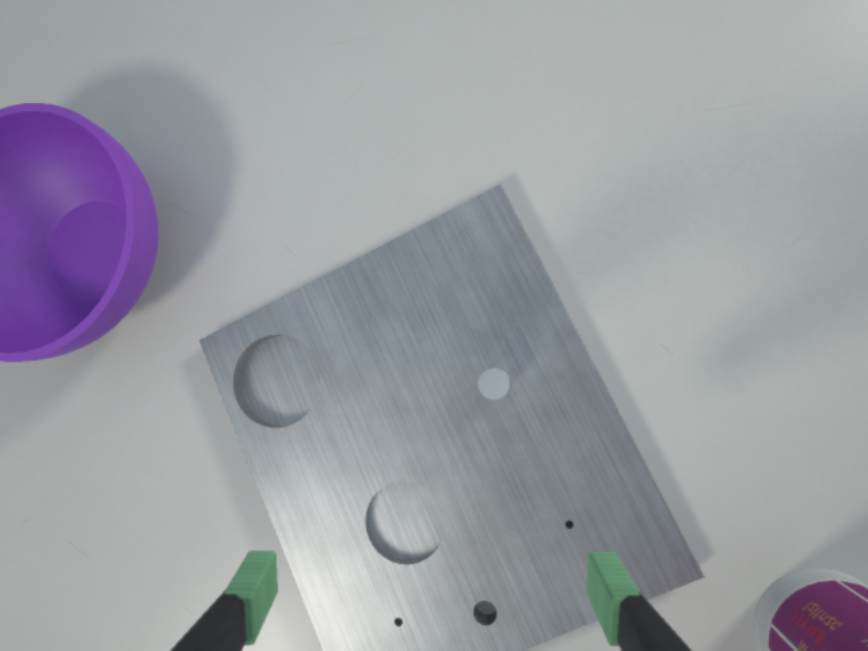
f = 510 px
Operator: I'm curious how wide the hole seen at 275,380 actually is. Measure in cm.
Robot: 5
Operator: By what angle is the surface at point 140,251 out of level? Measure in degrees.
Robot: 84
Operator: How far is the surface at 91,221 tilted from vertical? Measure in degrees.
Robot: 90
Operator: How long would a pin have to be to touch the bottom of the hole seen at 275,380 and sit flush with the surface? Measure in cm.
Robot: 1
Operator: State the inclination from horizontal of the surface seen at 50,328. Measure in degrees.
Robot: 44
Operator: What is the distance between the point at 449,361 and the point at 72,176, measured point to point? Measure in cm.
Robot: 26
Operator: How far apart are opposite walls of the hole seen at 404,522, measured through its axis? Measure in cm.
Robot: 4
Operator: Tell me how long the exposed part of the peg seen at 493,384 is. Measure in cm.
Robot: 2
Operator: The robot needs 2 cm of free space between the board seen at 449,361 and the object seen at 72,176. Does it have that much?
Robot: Yes.
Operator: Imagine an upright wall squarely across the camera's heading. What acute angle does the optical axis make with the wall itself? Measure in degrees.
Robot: 10
